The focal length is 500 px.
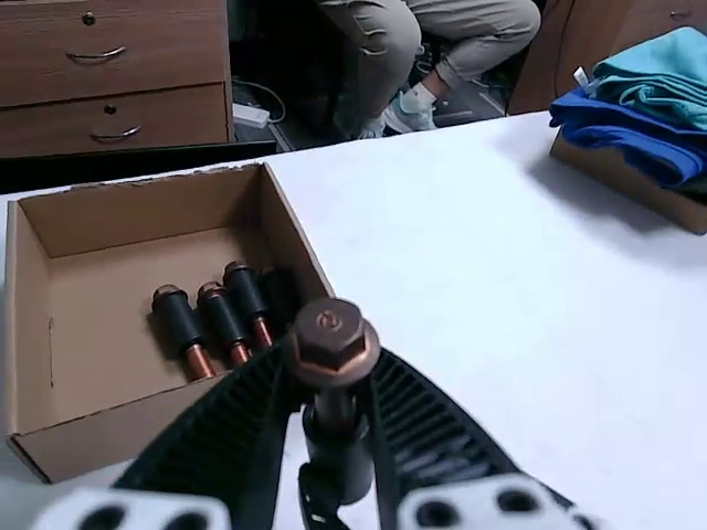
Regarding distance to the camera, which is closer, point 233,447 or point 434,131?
point 233,447

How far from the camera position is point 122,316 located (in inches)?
11.87

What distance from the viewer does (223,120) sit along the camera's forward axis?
120.8 cm

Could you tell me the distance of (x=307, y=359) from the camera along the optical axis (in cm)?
11.2

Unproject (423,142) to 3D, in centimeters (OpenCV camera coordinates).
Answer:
(6.6, -11.6, 47.5)

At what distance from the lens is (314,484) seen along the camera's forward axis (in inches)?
5.37

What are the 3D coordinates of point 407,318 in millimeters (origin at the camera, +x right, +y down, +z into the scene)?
(35, 35, 328)

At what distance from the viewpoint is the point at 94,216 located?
1.039 feet

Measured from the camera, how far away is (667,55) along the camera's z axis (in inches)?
18.51

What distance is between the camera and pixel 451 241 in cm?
38.5

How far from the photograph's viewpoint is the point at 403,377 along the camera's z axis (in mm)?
111

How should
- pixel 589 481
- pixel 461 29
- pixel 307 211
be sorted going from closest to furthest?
pixel 589 481
pixel 307 211
pixel 461 29

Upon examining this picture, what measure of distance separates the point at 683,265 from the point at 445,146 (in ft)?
0.729

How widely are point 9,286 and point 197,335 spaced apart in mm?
93

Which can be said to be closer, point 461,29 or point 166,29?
point 166,29

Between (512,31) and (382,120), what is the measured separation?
0.471m

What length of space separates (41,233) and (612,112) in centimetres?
43.2

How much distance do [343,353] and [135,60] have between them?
1099mm

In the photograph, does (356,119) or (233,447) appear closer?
(233,447)

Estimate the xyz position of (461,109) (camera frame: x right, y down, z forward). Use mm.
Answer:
(435, -629, 2029)

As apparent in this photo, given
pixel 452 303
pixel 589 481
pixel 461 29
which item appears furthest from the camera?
pixel 461 29

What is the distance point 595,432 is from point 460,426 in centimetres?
23.2

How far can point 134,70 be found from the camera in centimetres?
103.0
